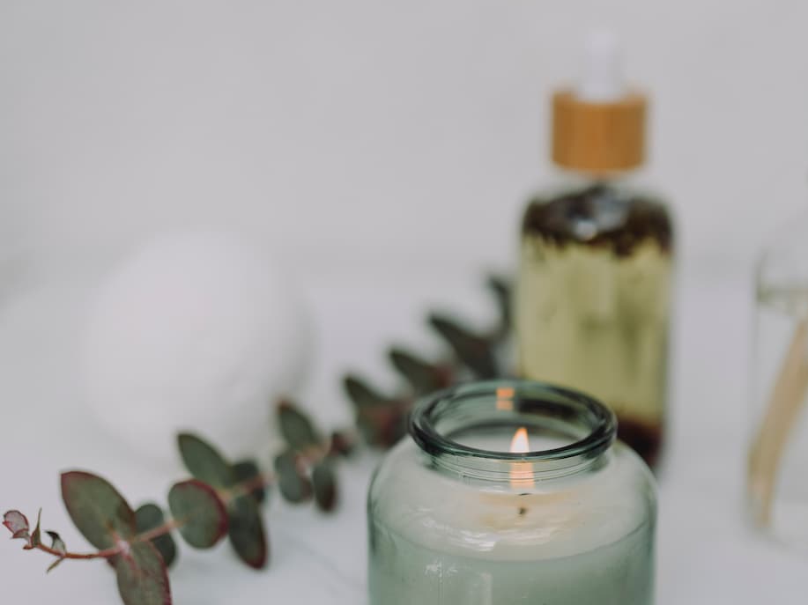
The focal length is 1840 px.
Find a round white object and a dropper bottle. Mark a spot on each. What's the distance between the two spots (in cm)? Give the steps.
Round white object: at (195, 341), depth: about 54.2 cm
Dropper bottle: at (598, 255), depth: about 55.3 cm
Difference across the image: about 12.2 cm
Depth difference = 55.3 - 54.2 = 1.1 cm
Total distance = sqrt(difference across the image^2 + depth difference^2) = sqrt(12.2^2 + 1.1^2) = 12.2 cm
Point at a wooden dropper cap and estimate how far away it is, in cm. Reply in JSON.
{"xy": [599, 117], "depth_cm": 53.7}
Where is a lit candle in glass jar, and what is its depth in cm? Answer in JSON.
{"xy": [511, 536], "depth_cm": 44.6}
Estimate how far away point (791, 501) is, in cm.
52.5
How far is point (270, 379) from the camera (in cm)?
55.6
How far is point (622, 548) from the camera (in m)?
0.454
